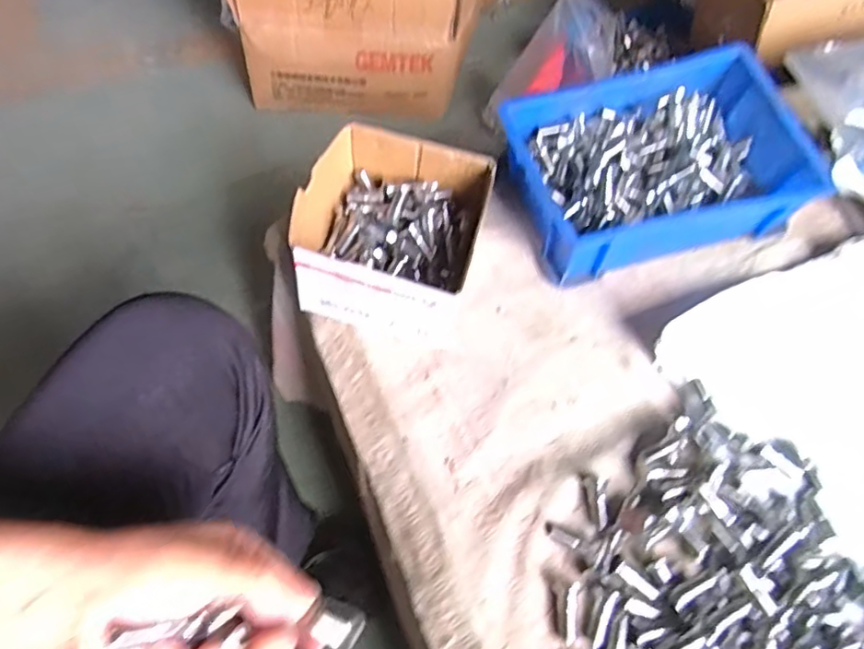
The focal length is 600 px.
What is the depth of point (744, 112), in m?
0.505
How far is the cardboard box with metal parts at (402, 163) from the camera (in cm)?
49.8
